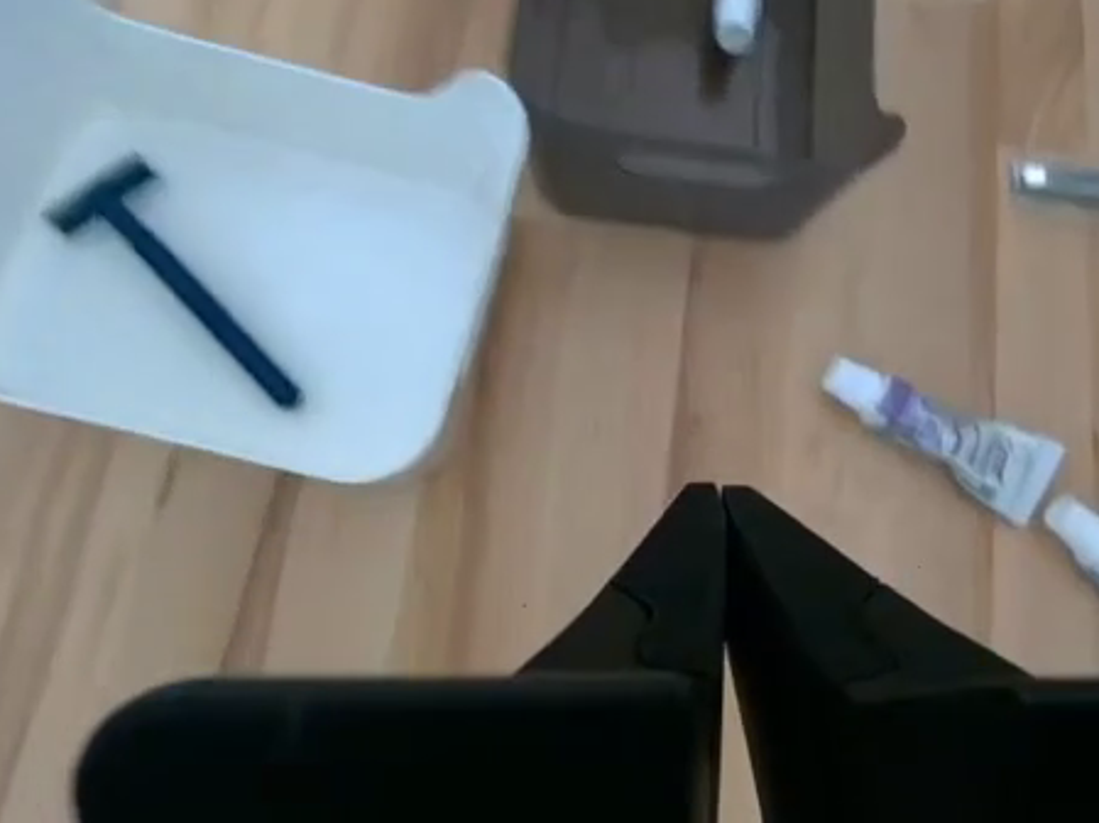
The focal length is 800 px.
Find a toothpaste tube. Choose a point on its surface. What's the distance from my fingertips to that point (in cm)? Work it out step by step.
Where the fingertips would meet: pixel (724, 528), depth ≈ 11.0 cm
Toothpaste tube: pixel (1004, 459), depth ≈ 31.4 cm
Forward = object depth − fingertip depth = 31.4 − 11.0 = 20.4 cm
Right of the fingertips ≈ 13.1 cm
Down from the fingertips ≈ 0.8 cm
Distance = √(forward² + right² + down²) = √(20.4² + 13.1² + 0.8²) = 24.3 cm
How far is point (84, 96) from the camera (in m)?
0.298
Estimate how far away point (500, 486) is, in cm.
30.2
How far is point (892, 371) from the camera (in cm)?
33.0
